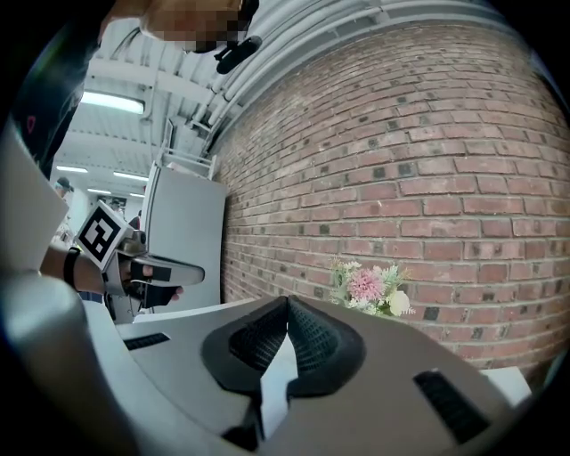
[request] Camera distance of the spot at pixel <248, 208>?
[reply] 868 millimeters
[request] Would you say the spot at pixel <374, 141> sits under 200 millimeters away from the camera?
[reply] No
[request] Please compute the straight-line distance between the spot at pixel <238, 184> and the spot at pixel <248, 208>.
[reply] 307 millimeters
[request] please estimate depth for the spot at pixel <271, 114>
[reply] 846 millimeters
[request] How far apart, point to point, are the spot at pixel <374, 141> and the spot at pixel <232, 115>?
[reply] 1923 millimeters
